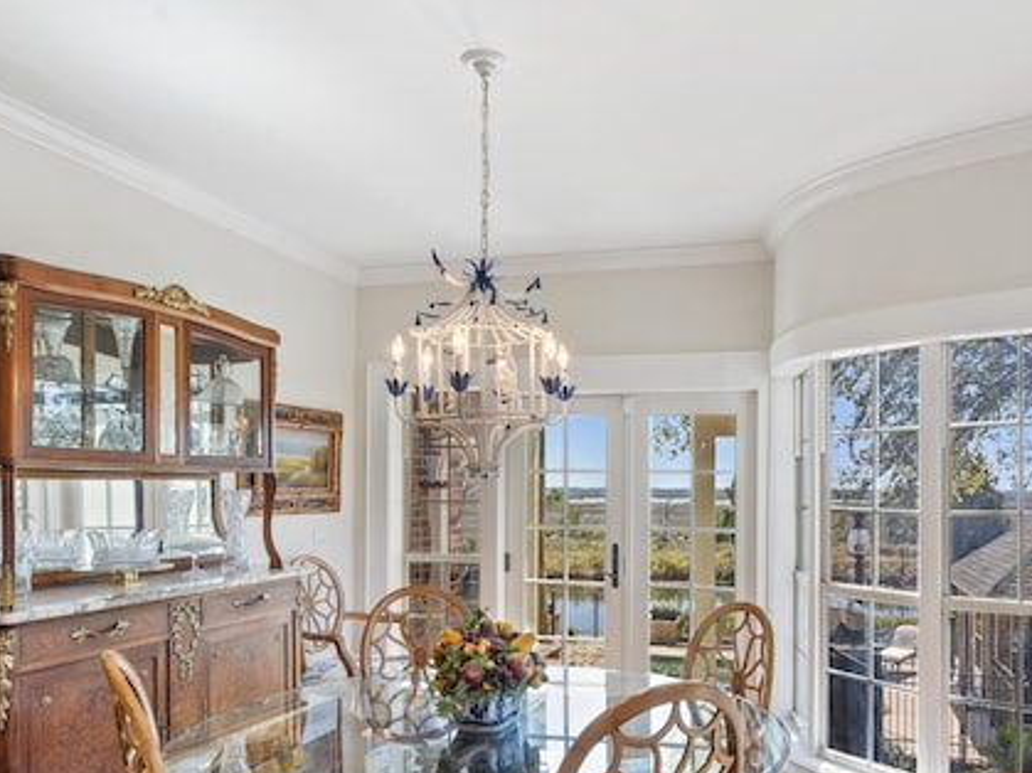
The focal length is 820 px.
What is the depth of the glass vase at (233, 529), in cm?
361.5
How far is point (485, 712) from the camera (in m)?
2.250
